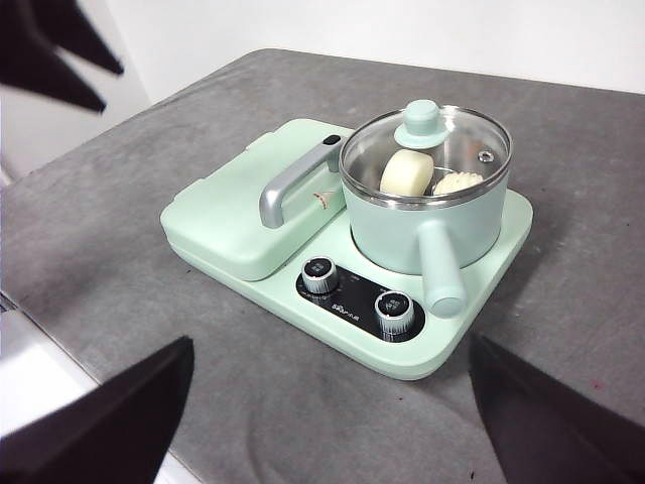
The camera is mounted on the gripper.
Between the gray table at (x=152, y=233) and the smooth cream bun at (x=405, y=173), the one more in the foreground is the smooth cream bun.
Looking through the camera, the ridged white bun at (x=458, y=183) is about 411mm away.
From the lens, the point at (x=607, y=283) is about 454mm away.
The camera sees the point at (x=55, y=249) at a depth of 650mm.
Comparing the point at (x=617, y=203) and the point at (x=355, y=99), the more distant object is the point at (x=355, y=99).
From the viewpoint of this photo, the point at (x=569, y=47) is 726mm away.
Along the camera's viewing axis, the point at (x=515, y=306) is 452mm out.
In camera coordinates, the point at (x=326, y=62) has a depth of 1009mm.
